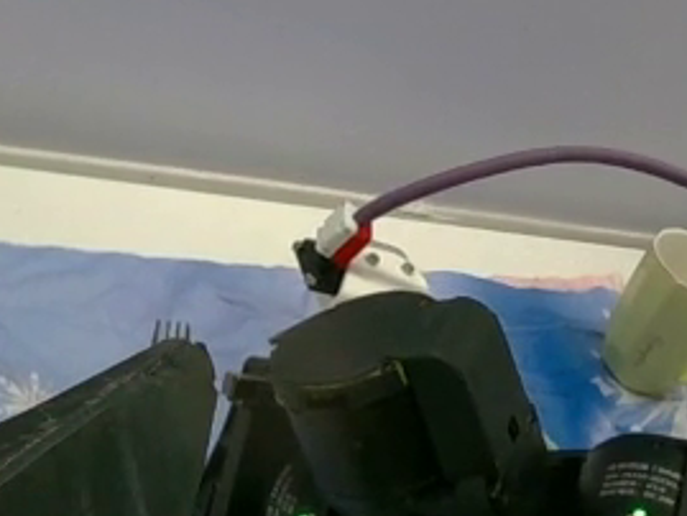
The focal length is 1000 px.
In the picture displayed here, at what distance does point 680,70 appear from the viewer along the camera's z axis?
2.670ft

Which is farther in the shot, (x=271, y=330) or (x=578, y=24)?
(x=578, y=24)

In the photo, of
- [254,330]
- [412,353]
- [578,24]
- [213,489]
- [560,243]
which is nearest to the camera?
[412,353]

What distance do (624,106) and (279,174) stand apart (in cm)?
29.5

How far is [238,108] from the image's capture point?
30.45 inches

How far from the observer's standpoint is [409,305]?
0.321 meters

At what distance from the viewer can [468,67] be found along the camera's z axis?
0.779 m

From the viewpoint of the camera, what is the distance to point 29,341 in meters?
0.606

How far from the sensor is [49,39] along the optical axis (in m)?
0.714

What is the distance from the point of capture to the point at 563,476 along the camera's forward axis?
1.127 feet

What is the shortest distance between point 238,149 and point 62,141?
125mm

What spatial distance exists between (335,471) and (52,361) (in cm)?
32.6

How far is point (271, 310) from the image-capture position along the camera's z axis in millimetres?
680

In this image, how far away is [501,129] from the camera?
826mm

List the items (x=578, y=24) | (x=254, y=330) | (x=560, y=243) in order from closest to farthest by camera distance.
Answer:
1. (x=254, y=330)
2. (x=578, y=24)
3. (x=560, y=243)

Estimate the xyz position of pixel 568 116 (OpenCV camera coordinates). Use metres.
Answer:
(0.189, -0.120, 0.826)

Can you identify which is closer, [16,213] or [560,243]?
[16,213]

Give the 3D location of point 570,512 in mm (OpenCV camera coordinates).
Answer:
(74, 83, 320)

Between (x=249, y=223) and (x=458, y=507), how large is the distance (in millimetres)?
478

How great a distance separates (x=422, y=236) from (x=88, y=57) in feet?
0.919

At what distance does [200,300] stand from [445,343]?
0.391 metres

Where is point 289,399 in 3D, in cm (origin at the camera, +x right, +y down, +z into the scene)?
(-1.5, 4.3, 31.0)

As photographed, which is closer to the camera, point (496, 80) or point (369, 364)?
point (369, 364)
